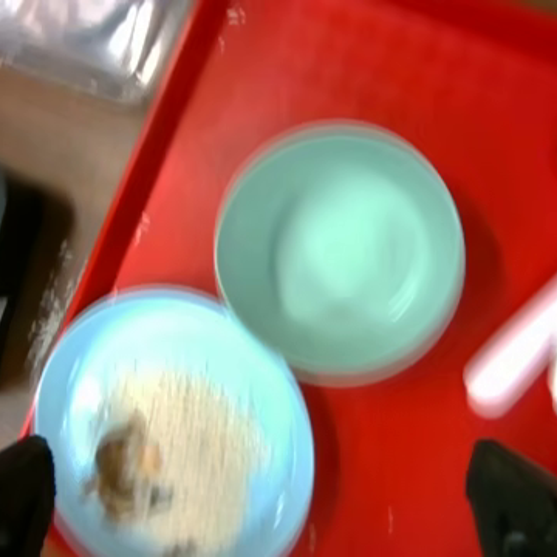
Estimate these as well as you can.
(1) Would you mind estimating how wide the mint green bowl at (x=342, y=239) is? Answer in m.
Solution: about 0.14 m
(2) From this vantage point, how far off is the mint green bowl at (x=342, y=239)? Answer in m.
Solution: about 0.29 m
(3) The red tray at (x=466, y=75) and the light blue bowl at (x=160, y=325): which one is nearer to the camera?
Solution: the red tray
